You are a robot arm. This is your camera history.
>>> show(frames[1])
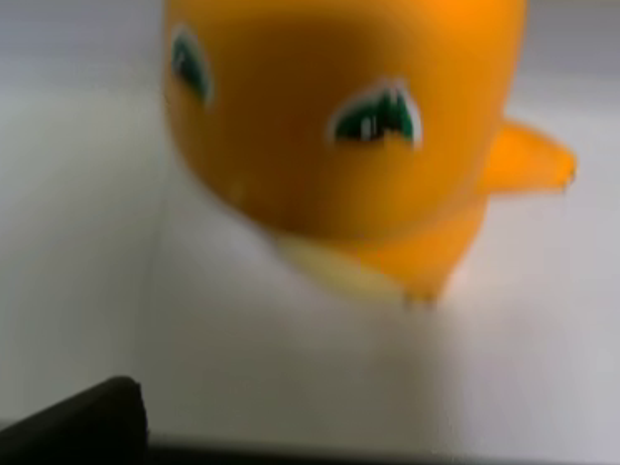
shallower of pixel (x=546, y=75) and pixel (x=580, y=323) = Pixel (x=580, y=323)
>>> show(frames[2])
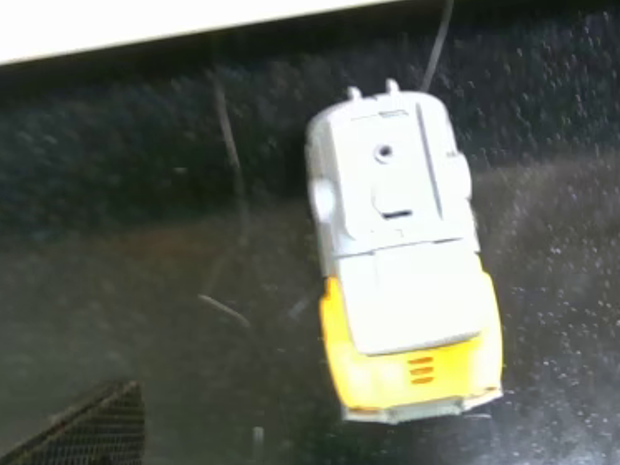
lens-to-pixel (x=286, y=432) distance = 20.8 cm
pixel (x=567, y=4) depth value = 25.0 cm
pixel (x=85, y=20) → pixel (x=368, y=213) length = 10.1 cm
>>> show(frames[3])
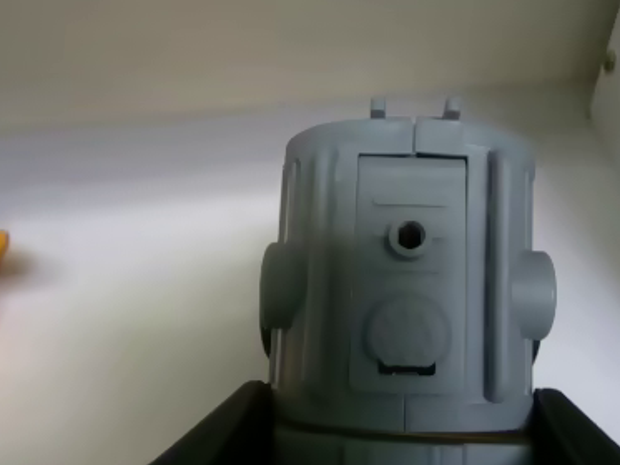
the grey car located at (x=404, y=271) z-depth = 8.3 cm
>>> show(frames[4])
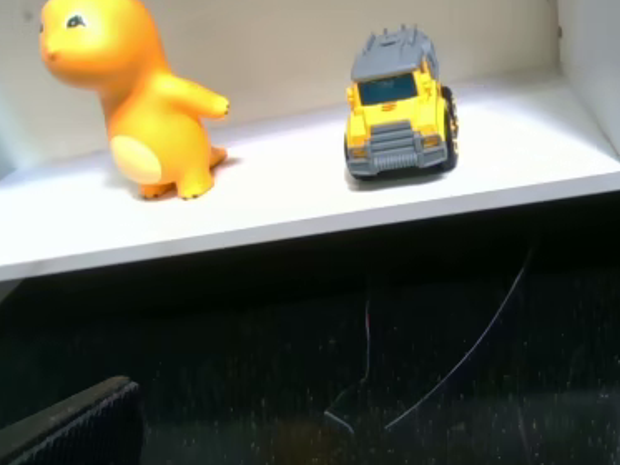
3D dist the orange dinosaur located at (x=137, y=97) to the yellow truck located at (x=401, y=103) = 16.8 cm
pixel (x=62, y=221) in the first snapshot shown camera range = 21.9 cm
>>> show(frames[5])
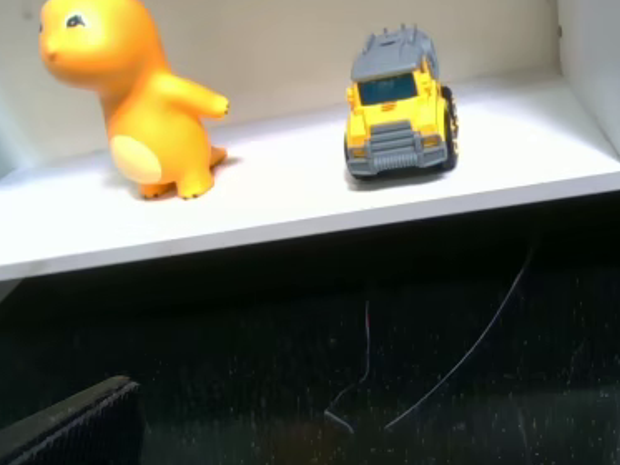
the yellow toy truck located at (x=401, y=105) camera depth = 29.6 cm
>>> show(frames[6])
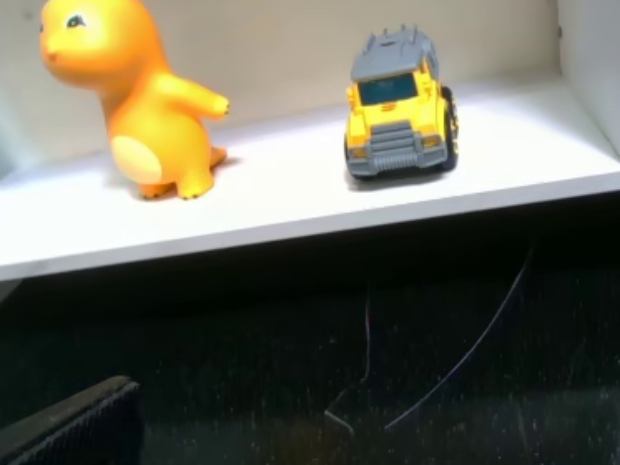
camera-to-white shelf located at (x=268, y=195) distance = 35.4 cm
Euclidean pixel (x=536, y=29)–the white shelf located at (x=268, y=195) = 25.4 cm
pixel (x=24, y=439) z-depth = 7.9 cm
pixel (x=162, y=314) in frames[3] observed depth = 21.1 cm
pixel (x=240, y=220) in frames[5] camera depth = 33.6 cm
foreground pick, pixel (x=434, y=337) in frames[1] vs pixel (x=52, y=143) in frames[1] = Pixel (x=434, y=337) in frames[1]
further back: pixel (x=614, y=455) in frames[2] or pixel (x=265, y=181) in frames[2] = Pixel (x=265, y=181) in frames[2]
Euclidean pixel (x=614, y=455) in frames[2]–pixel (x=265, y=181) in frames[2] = 17.9 cm
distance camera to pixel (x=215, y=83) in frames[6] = 49.3 cm
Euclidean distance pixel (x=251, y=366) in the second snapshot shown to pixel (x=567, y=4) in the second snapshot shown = 22.2 cm
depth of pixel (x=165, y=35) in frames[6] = 47.8 cm
